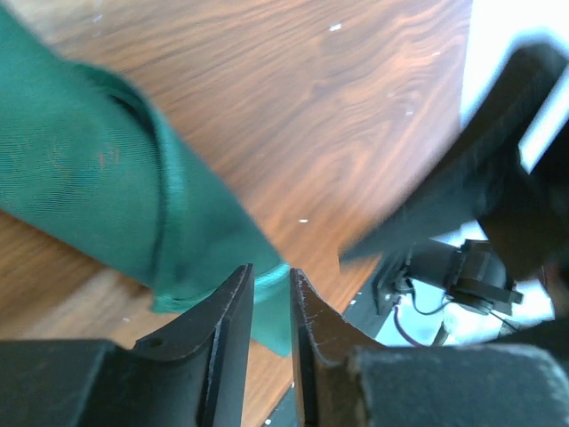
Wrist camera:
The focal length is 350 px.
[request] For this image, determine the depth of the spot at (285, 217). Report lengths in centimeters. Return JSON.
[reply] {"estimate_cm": 25.4}
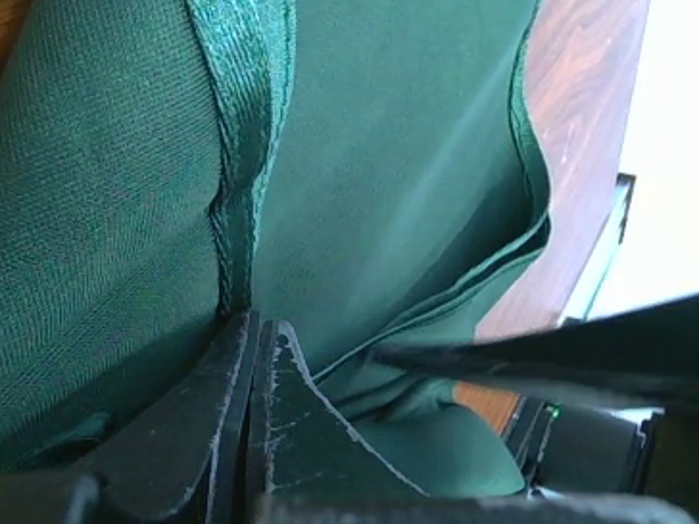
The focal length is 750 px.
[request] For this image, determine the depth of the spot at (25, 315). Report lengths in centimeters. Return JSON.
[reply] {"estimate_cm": 9.8}
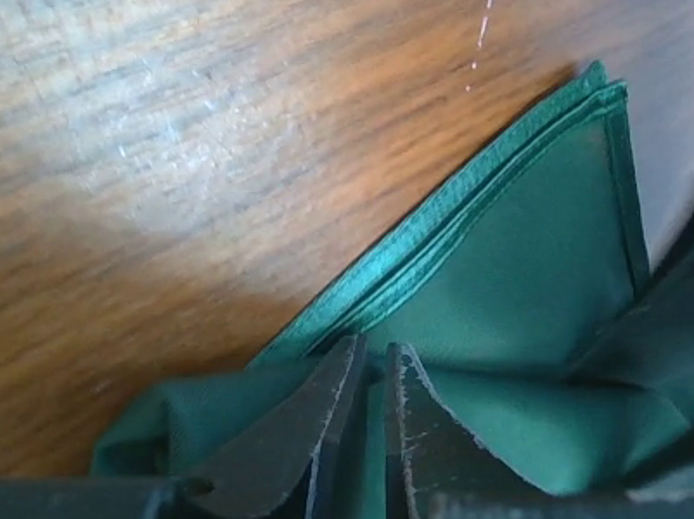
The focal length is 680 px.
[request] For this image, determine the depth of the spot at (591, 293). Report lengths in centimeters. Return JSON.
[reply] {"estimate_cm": 21.6}
